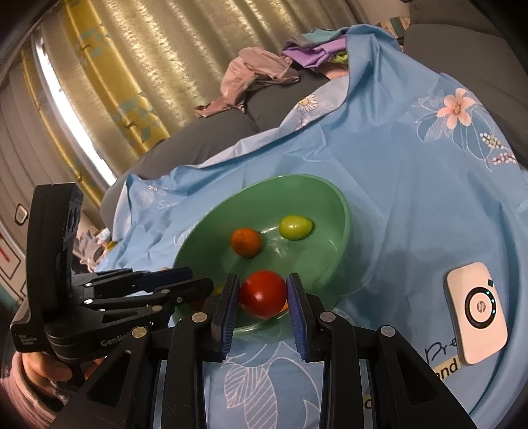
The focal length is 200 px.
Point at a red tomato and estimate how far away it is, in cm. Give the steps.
Location: (263, 293)
Opposite edges: (259, 318), (267, 269)
Apparent span = √((267 − 259)² + (318 − 269)²) = 50 px
Real span ≈ 3.0 cm
Depth = focal length × real span / apparent span = 200 × 3.0 / 50 = 12.0 cm
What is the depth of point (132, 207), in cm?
65.9
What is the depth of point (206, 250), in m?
0.273
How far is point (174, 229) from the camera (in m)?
0.472
